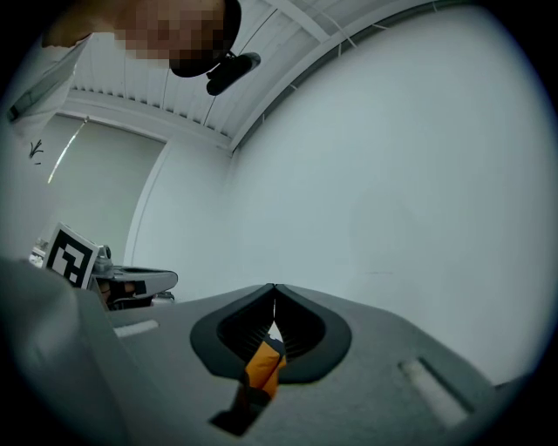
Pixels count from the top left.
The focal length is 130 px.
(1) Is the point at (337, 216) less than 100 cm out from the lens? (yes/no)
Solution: Yes.
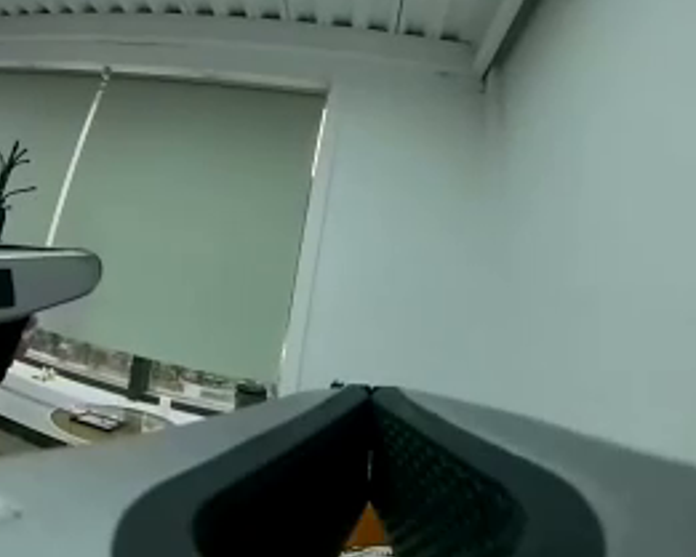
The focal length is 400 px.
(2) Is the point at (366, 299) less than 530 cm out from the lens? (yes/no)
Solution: Yes.
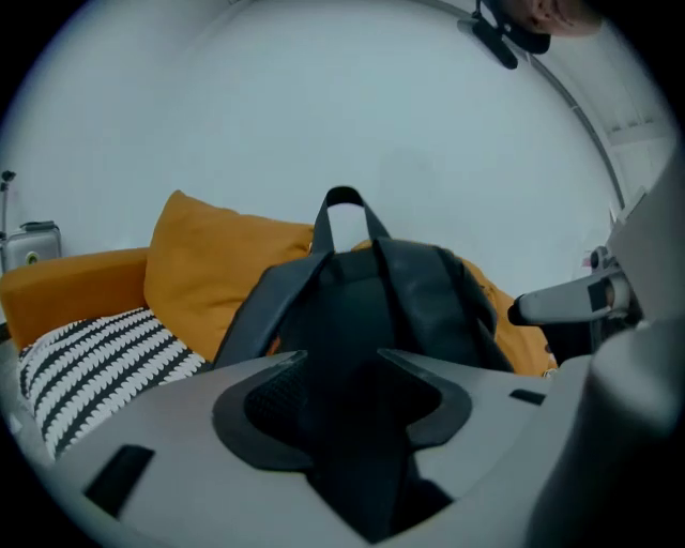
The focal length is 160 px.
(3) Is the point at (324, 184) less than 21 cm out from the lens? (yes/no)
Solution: No.
